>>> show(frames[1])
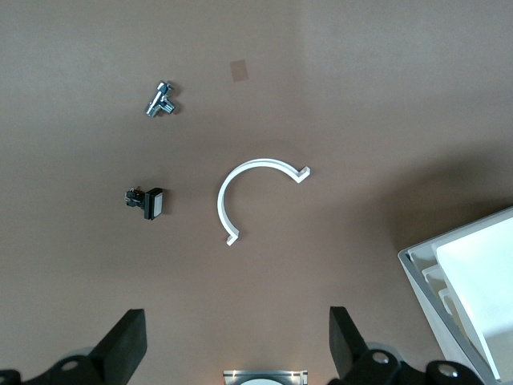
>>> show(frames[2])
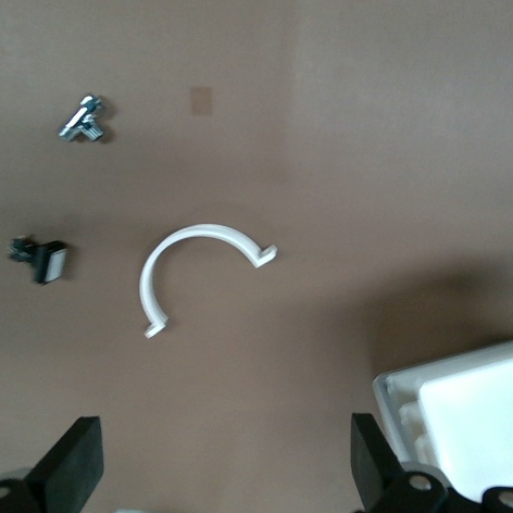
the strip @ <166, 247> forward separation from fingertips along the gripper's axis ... 369 mm.
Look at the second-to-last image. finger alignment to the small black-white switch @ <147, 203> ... Left: 183 mm, up: 17 mm.
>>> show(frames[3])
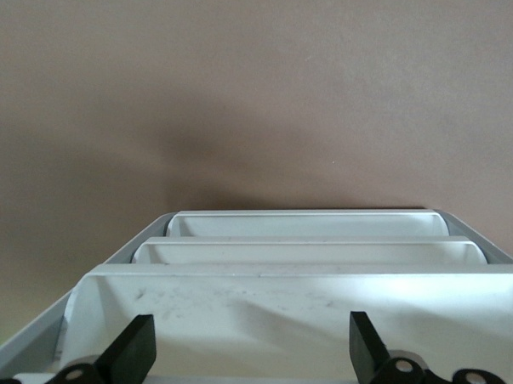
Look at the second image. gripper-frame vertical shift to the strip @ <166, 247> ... Up: 50 mm.
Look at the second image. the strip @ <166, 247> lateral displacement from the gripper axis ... Left: 101 mm.
